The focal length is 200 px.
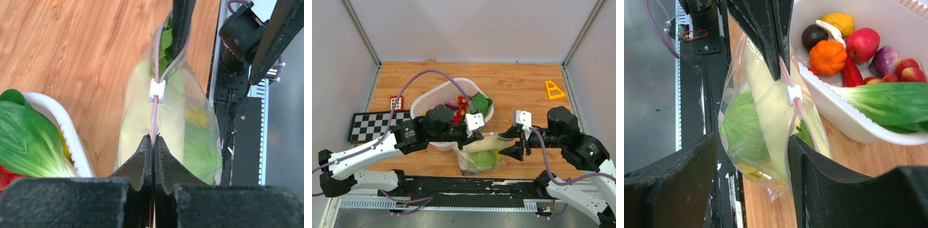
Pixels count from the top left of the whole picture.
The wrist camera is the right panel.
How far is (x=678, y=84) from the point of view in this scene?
1.572 ft

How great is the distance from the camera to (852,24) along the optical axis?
0.500 m

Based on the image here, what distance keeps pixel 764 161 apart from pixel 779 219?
0.707 ft

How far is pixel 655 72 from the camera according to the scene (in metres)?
0.486

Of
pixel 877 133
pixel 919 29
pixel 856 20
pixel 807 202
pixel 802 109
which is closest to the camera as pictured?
pixel 807 202

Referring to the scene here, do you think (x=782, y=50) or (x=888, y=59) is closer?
(x=782, y=50)

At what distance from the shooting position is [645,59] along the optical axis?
19.55 inches

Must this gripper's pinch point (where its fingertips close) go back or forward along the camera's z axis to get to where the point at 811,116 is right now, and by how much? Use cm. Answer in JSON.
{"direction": "forward", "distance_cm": 2.4}

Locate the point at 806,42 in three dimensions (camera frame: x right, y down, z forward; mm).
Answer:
(71, -171, 495)

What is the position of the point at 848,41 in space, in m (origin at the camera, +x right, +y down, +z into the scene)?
(0.168, -0.168, 0.485)

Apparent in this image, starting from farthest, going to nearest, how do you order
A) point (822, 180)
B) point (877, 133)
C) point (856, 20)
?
point (856, 20), point (877, 133), point (822, 180)

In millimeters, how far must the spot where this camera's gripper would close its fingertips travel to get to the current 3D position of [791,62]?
78

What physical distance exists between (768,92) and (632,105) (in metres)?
0.426

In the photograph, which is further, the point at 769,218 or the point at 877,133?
the point at 769,218

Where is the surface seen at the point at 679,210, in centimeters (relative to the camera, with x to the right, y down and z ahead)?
(-3.8, 3.9, 7.8)

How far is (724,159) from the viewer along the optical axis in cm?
43.3

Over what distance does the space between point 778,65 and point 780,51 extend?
0.011m

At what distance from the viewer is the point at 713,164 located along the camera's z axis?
136mm

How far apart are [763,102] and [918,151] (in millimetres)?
432

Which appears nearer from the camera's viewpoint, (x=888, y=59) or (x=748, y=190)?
(x=748, y=190)

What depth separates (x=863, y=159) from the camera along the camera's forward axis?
0.452m

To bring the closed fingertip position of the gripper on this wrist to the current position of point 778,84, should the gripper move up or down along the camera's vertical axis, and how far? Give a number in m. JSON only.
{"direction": "up", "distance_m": 0.043}

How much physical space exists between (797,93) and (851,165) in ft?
1.158

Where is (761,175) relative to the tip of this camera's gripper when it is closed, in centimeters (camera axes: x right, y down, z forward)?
(-0.2, 6.7, 13.0)

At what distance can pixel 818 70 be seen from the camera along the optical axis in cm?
47.7

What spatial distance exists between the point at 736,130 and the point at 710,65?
1.003 ft

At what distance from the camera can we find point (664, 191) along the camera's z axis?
0.214ft
